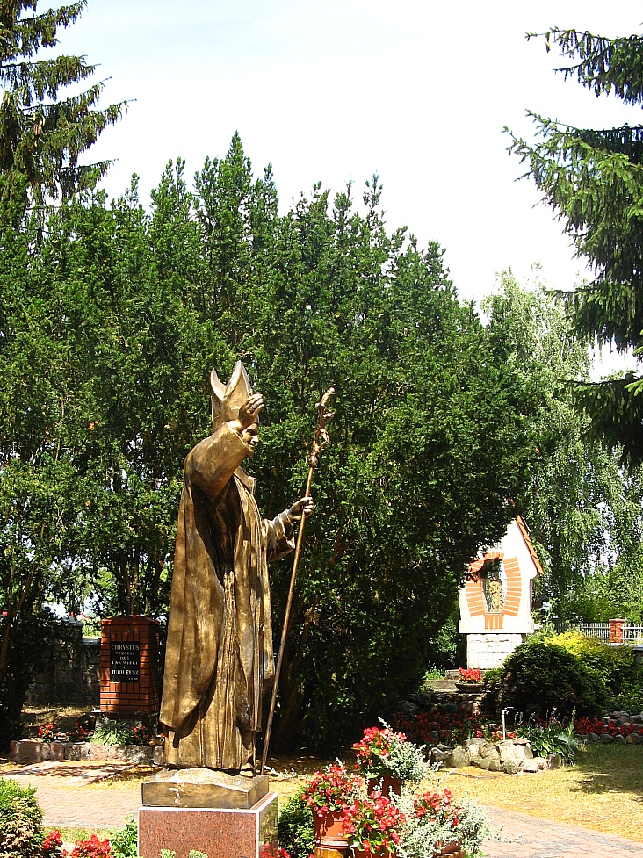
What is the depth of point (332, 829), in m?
6.730
